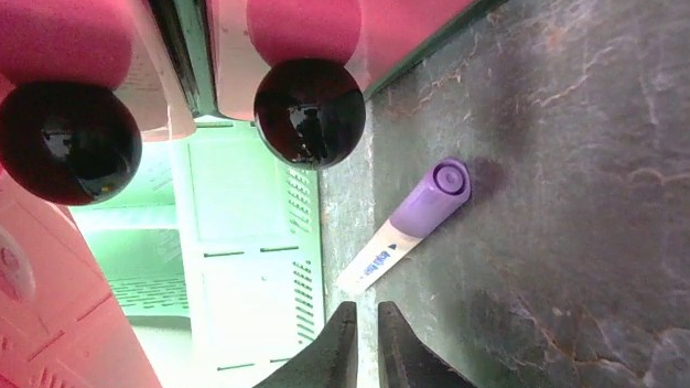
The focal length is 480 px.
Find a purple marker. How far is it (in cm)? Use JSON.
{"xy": [441, 193], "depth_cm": 11.8}
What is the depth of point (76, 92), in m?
0.11
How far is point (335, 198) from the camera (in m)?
0.27
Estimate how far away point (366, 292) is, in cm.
22.4
